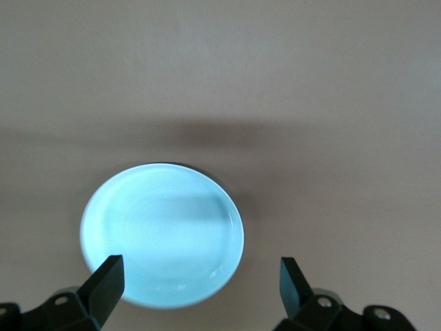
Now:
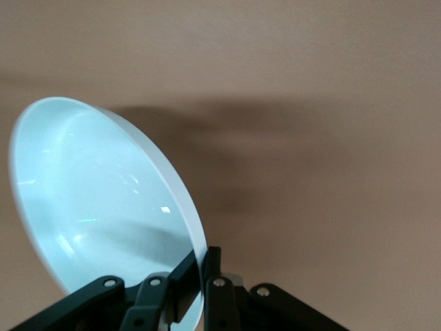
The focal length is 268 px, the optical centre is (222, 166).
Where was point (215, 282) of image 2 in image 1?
on the gripper
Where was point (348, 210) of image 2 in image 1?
[324, 251]
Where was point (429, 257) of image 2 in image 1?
[392, 291]
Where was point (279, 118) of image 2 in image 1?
[266, 174]
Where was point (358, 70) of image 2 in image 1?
[329, 138]
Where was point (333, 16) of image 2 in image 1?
[309, 97]
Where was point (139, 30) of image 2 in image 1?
[151, 101]
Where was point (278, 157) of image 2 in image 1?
[264, 206]
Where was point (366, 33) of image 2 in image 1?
[334, 110]
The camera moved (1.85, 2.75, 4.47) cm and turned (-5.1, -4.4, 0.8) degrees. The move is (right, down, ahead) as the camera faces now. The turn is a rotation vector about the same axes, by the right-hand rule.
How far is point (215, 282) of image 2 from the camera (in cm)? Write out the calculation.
Match in image 1: it moves with the camera, so can't triangulate
Depth by eye ≈ 11.7 cm
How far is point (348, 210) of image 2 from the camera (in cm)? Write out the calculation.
Match in image 1: (324, 251)
Lens distortion: small
Without the rotation = (324, 251) rotated by (5.1, 4.4, -0.8) degrees = (347, 226)
Parallax in y = 226 − 210 = 16 px
Pixels from centre = 226 − 166 = 60 px
Depth = (focal length × move down − pixels from centre × move ahead) ÷ parallax = (268 × 2.75 − 60 × 4.47) ÷ 16 = (737 − 268.2) ÷ 16 = 468.8 ÷ 16 = 29.3 cm
